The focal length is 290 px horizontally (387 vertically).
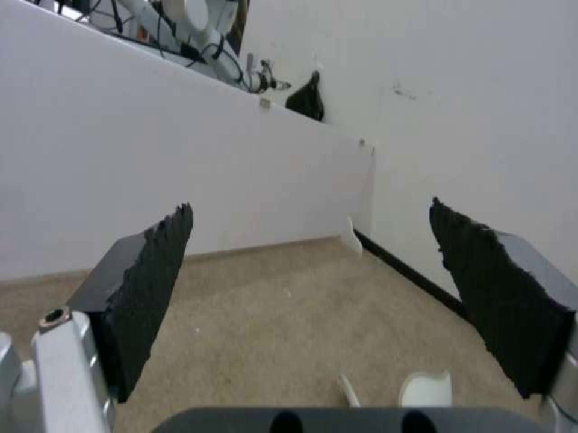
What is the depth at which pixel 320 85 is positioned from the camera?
1799 mm

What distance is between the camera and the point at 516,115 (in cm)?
122.9

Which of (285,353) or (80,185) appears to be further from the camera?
(285,353)

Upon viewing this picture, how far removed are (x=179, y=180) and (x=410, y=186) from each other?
1136mm

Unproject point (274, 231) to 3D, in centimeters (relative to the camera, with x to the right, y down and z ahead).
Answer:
(-6.1, 4.1, 114.2)

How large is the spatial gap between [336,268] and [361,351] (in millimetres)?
419

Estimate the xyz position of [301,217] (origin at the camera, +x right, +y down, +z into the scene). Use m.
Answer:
(0.048, 0.000, 1.246)

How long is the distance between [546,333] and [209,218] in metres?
0.870

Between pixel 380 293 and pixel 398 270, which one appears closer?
pixel 380 293

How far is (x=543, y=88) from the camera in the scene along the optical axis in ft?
3.863

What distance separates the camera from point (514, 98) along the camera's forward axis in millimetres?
1234

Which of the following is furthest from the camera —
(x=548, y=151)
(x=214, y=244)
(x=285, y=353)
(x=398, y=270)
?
(x=398, y=270)

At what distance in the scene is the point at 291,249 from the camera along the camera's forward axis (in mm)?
1245

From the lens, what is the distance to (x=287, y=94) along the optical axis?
194.2cm

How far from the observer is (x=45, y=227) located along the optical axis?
1.940ft

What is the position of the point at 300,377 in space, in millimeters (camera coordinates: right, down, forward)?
(24, 284, 691)

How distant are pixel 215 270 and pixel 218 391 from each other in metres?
0.373

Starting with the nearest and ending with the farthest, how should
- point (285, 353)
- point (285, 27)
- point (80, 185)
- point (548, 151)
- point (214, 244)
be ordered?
point (80, 185) < point (285, 353) < point (214, 244) < point (548, 151) < point (285, 27)

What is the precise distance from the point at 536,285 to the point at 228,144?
831 millimetres

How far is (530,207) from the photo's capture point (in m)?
1.199

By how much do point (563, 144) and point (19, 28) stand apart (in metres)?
1.645

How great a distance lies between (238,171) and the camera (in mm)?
917

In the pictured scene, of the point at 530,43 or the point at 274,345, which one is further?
the point at 530,43
